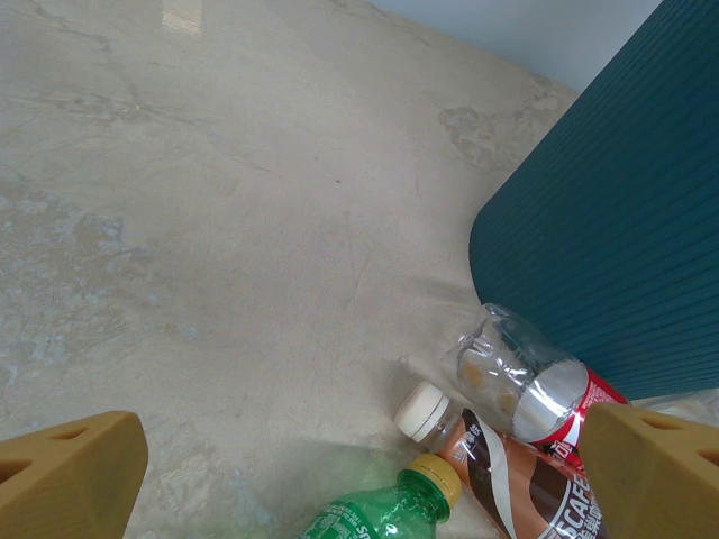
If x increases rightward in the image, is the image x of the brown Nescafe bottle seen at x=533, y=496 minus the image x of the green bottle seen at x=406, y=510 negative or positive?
Positive

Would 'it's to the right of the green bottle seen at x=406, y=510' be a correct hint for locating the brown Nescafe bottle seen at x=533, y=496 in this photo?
Yes

